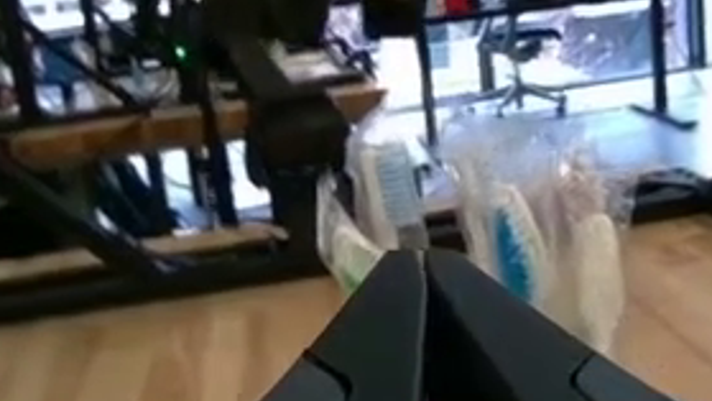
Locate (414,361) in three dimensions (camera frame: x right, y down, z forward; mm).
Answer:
(5, 14, 75)

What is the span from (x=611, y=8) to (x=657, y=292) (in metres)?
4.245

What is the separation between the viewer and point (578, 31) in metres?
4.546

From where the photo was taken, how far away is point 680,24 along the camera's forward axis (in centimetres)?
475.3

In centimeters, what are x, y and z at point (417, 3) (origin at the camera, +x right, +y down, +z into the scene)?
(4.0, -12.8, 53.5)

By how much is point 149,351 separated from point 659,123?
3931 millimetres

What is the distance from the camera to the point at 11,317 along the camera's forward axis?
0.707m

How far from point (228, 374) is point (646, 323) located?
0.287m

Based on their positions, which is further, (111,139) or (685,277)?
(111,139)

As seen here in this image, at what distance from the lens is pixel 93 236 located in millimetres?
700

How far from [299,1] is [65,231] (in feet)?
1.023

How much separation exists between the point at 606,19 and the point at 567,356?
4777mm

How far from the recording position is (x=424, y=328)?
0.283 feet

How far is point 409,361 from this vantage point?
0.075m

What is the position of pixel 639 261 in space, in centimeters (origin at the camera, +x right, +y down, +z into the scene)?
(22.7, 4.8, 66.9)

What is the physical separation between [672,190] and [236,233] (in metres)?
0.419

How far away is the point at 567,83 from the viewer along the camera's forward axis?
4611 millimetres

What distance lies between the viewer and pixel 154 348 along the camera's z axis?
628 mm

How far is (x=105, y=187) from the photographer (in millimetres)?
1874

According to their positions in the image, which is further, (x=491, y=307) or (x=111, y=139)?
(x=111, y=139)

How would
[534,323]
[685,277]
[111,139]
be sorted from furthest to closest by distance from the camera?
[111,139] → [685,277] → [534,323]

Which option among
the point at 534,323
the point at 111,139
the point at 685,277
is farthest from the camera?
the point at 111,139
